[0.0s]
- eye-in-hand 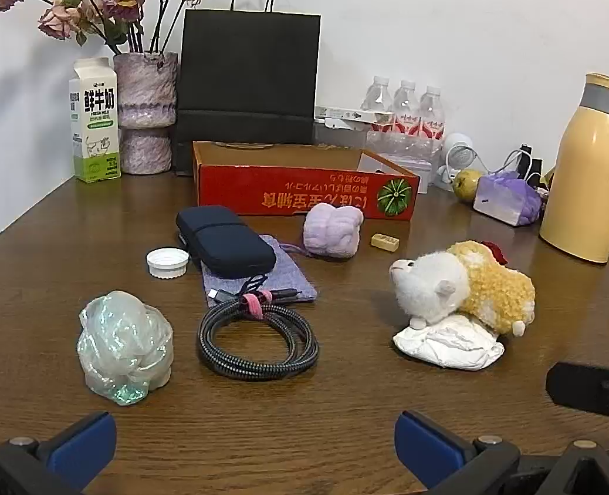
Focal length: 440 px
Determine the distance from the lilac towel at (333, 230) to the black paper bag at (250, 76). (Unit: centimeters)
43.9
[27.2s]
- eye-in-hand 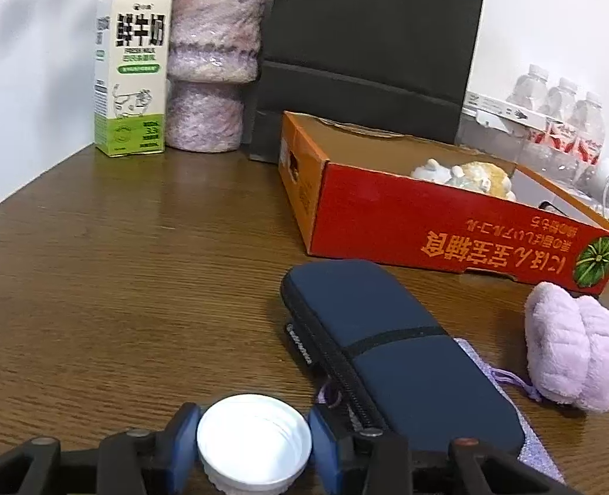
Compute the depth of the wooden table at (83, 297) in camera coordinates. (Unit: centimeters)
22.6
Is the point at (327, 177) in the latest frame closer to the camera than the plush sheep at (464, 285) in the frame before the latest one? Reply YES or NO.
YES
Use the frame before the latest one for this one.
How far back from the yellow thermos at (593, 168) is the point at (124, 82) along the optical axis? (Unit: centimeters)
13.0
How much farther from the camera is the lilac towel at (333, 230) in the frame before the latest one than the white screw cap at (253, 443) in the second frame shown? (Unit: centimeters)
33.6
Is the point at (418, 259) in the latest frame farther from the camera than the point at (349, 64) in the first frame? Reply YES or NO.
NO
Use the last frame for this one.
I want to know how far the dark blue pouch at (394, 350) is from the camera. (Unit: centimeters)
18.1
